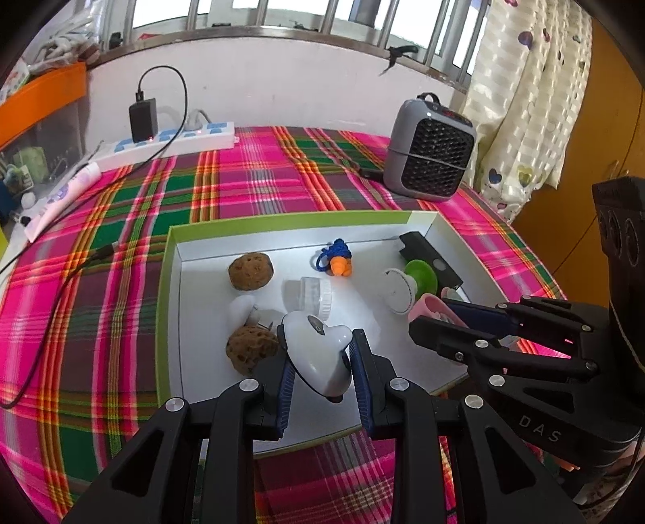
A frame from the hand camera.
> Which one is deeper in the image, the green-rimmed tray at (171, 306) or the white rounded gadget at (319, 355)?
The farther one is the green-rimmed tray.
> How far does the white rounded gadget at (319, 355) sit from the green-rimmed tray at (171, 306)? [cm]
Looks like 9.7 cm.
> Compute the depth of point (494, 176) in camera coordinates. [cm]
The camera is 57.3 cm from point (494, 176).
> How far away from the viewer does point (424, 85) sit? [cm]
45.6 cm.
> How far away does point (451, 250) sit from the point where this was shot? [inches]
Maybe 8.4 in.
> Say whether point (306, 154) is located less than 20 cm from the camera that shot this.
No
